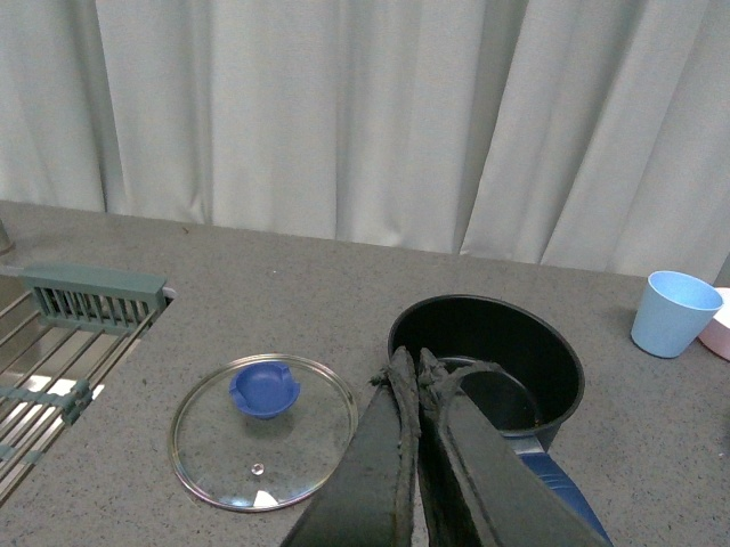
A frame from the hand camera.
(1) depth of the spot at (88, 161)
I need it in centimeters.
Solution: 72.1
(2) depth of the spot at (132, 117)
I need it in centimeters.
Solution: 65.3
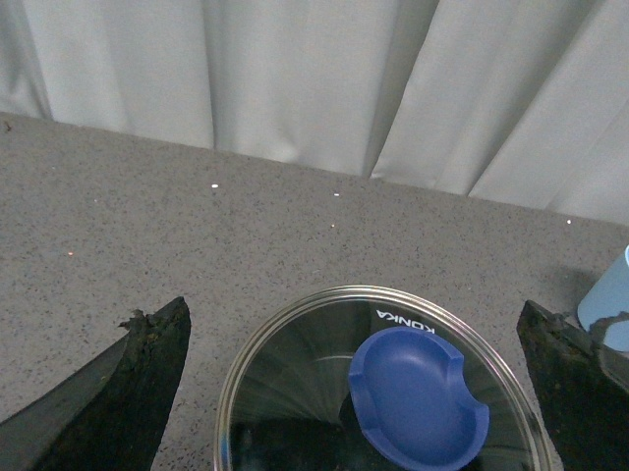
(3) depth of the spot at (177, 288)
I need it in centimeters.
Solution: 33.7
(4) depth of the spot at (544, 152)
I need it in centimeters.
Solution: 42.0
